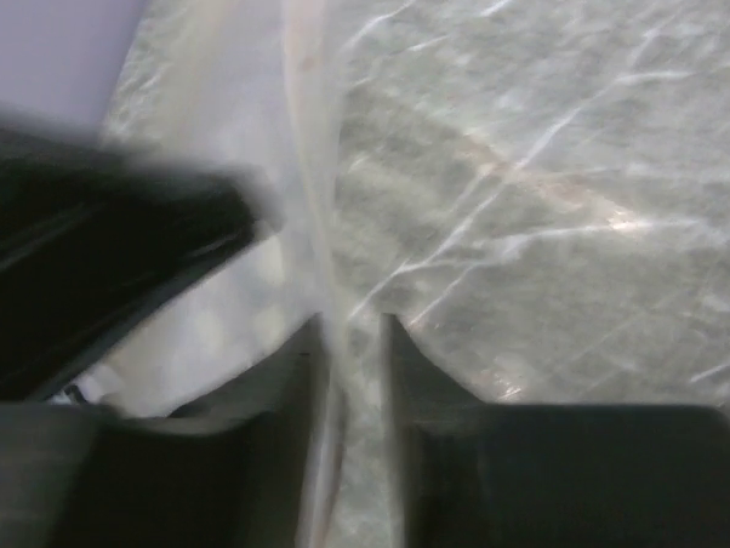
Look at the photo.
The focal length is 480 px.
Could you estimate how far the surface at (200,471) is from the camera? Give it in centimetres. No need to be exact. The depth is 5 cm.
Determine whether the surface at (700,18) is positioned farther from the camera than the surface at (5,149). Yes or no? yes
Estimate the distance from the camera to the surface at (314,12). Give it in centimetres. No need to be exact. 32 cm or so.
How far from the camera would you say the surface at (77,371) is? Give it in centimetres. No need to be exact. Somewhere near 9 cm.
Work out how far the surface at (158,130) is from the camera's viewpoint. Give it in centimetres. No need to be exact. That's 40 cm.
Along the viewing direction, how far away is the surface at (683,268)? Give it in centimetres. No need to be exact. The surface at (683,268) sits about 21 cm away.
